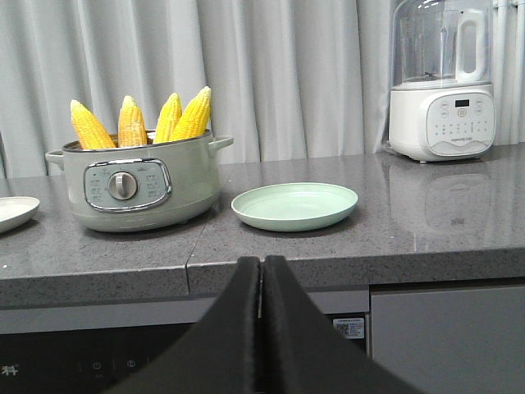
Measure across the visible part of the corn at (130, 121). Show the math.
Physical span ≈ 4.5 cm
Endpoints: (118, 121), (143, 121)
Apparent span = 143 − 118 = 25 px
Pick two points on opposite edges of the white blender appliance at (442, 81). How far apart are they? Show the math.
Physical span ≈ 23.8 cm
Endpoints: (390, 81), (491, 81)
Apparent span = 491 − 390 = 101 px
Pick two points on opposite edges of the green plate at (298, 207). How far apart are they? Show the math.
Physical span ≈ 19.1 cm
Endpoints: (230, 207), (355, 207)
Apparent span = 355 − 230 = 125 px
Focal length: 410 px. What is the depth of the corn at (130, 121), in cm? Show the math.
Depth = focal length × physical span / apparent span = 410 × 4.5 / 25 = 73.8 cm
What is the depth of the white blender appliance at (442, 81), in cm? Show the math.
Depth = focal length × physical span / apparent span = 410 × 23.8 / 101 = 96.6 cm
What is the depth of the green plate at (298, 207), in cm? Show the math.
Depth = focal length × physical span / apparent span = 410 × 19.1 / 125 = 62.6 cm
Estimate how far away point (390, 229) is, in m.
0.572
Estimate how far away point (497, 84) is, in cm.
105.5
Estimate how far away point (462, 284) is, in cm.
51.4
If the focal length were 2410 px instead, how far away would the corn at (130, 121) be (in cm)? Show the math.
Depth = focal length × physical span / apparent span = 2410 × 4.5 / 25 = 433.8 cm
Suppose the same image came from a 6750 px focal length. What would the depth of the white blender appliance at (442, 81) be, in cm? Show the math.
Depth = focal length × physical span / apparent span = 6750 × 23.8 / 101 = 1590.6 cm
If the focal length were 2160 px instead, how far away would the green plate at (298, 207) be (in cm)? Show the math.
Depth = focal length × physical span / apparent span = 2160 × 19.1 / 125 = 330.0 cm
